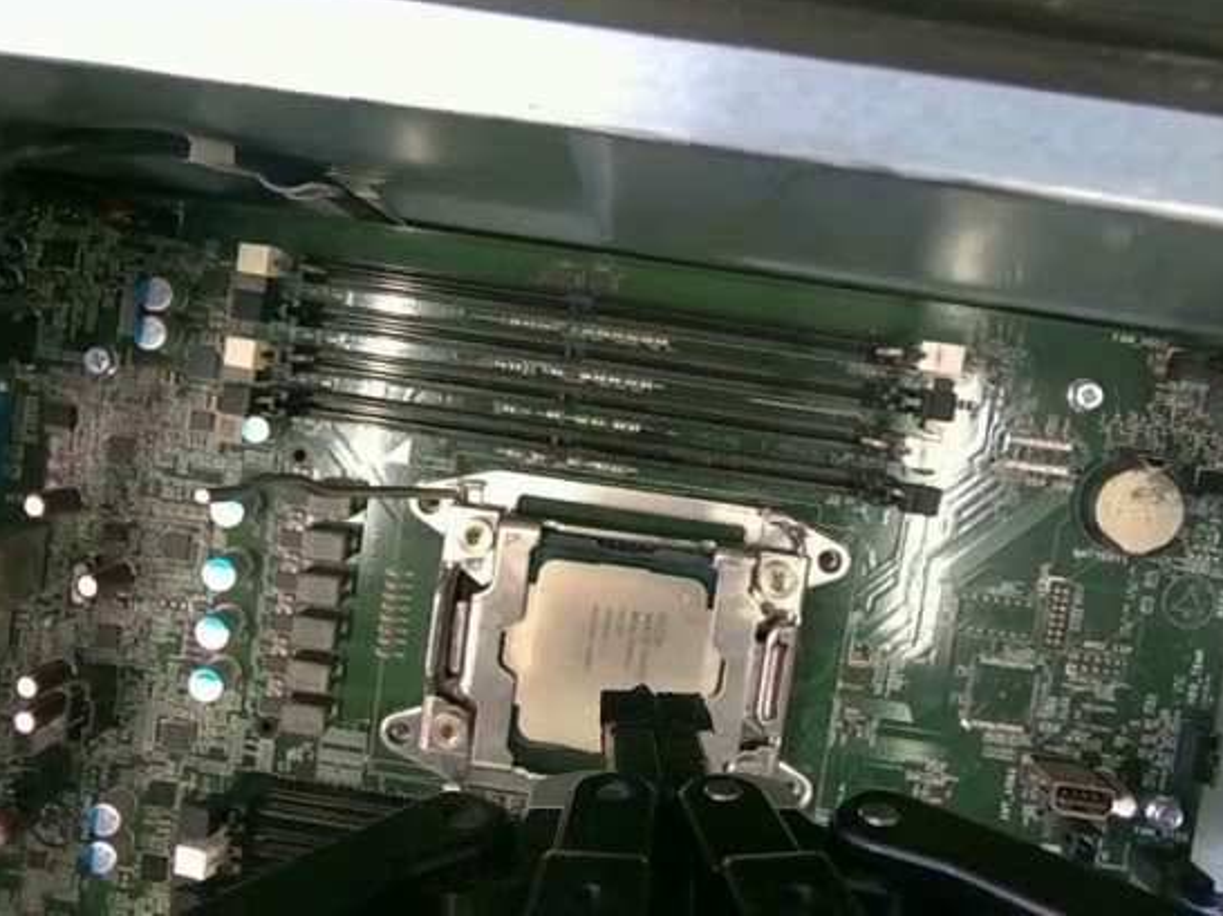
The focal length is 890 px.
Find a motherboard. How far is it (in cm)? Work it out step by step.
Pixel: (930, 540)
Opposite edges: (12, 543), (1222, 669)
Span in pixels = √((1222 − 12)² + (669 − 543)²) = 1217 px
True span ≈ 28.8 cm
Depth = focal length × true span ÷ span in pixels = 890 × 28.8 ÷ 1217 = 21.1 cm
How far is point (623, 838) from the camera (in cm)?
9.9
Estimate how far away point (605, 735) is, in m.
0.142
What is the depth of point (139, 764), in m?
0.217
